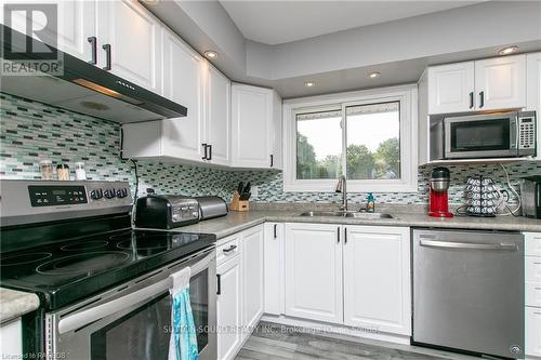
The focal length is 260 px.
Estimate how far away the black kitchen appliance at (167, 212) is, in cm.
156.1
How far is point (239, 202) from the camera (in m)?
2.676
